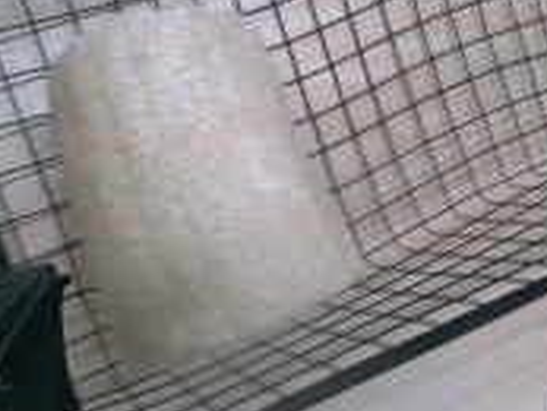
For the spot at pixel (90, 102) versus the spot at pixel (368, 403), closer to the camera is the spot at pixel (90, 102).
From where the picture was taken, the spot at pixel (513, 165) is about 26.3 cm away.
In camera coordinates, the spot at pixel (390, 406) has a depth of 24.1 cm.
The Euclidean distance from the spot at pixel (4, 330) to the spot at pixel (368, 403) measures 18.0 cm.
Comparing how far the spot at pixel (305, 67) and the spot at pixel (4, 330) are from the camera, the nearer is the spot at pixel (4, 330).
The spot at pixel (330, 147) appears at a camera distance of 23.5 cm.
